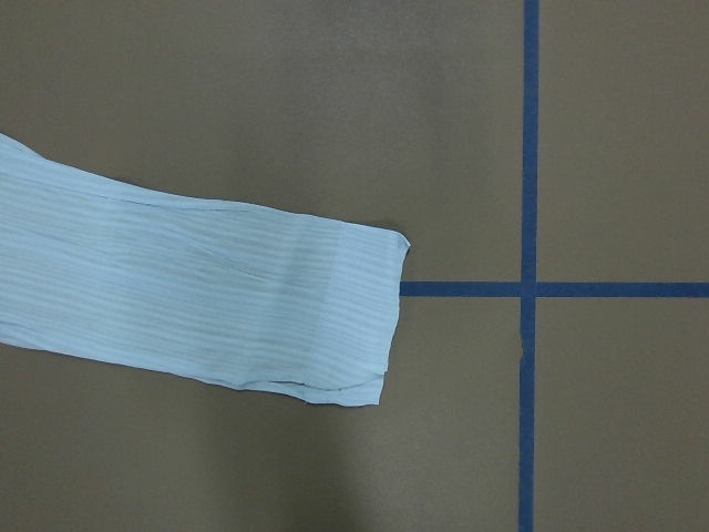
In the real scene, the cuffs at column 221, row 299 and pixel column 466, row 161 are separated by 188 mm, point to point.
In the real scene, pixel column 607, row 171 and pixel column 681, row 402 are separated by 163 mm, point to point.
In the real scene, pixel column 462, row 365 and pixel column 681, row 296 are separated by 153 mm, point to point.
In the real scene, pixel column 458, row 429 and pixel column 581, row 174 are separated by 189 mm, point to point.
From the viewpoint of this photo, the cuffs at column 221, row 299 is 342 mm away.
